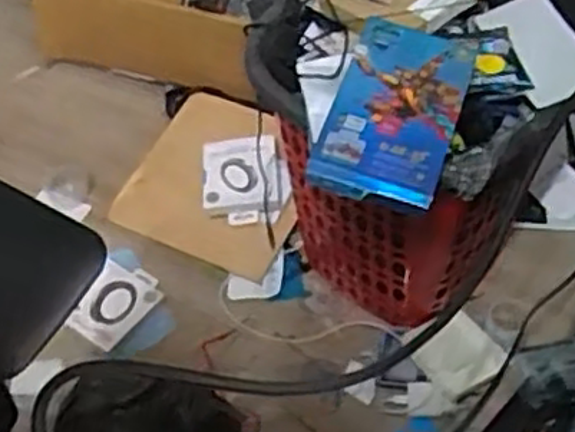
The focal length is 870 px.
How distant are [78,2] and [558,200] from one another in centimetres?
78.2

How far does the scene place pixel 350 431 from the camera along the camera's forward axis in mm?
1057

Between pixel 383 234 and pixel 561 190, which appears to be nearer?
pixel 383 234

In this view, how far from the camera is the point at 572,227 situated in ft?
4.01

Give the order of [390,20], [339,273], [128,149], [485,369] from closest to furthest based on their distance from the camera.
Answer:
[390,20] < [485,369] < [339,273] < [128,149]

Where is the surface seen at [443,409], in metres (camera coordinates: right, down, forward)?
(0.187, 0.231, 1.032)

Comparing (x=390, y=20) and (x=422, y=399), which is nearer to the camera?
(x=390, y=20)

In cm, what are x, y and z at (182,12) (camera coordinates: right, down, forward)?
(-14.9, -29.5, 128.1)

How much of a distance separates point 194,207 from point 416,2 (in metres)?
0.46

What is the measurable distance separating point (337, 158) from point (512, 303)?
395 mm

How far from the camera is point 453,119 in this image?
2.665 ft

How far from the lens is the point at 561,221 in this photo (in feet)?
4.03

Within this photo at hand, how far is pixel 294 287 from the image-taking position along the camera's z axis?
117.2cm

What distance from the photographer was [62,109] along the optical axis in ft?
4.62

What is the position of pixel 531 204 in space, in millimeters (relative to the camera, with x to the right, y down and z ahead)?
(347, -16, 1219)

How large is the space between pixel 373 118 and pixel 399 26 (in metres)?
0.12

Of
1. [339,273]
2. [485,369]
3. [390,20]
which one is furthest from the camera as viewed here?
[339,273]

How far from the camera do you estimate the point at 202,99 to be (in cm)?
134.1

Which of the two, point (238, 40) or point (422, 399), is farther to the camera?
point (238, 40)

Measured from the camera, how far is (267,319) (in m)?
1.15

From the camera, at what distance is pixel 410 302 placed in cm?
108.4

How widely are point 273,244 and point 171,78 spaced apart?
13.63 inches

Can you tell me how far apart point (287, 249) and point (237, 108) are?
0.26 meters
